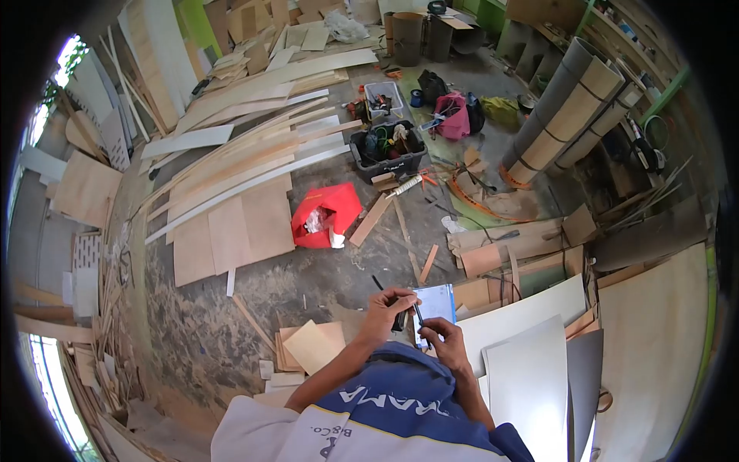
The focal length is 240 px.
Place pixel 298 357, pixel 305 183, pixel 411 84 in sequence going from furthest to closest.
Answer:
pixel 411 84 > pixel 305 183 > pixel 298 357

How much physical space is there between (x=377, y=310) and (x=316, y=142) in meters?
1.529

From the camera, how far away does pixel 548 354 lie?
1.077 metres

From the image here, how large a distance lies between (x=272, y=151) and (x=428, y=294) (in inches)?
57.87

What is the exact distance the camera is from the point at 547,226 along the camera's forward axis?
139.0 cm

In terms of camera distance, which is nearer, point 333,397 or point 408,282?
point 333,397

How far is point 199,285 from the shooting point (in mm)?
1449

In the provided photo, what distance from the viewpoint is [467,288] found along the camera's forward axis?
1.325 m

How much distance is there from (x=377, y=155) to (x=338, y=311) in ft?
3.377

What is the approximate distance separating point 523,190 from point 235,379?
2.506 meters

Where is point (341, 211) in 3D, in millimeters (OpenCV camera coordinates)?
(-171, -189, 1349)

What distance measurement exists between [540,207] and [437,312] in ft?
3.693

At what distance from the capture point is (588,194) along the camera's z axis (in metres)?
1.429

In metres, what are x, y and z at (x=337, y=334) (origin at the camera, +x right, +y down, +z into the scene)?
(-0.203, 0.538, 1.339)

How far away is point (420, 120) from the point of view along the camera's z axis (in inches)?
67.07

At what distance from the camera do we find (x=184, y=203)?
1.541 meters

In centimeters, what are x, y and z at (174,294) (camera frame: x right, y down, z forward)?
(-162.2, 41.3, 143.4)

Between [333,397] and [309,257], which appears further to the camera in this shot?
[309,257]

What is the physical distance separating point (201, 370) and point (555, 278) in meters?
2.669

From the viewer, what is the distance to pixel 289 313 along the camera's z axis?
4.616 ft

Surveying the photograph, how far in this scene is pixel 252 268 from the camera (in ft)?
4.918

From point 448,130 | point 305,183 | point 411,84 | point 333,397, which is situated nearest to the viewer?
point 333,397

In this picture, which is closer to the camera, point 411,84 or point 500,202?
point 500,202
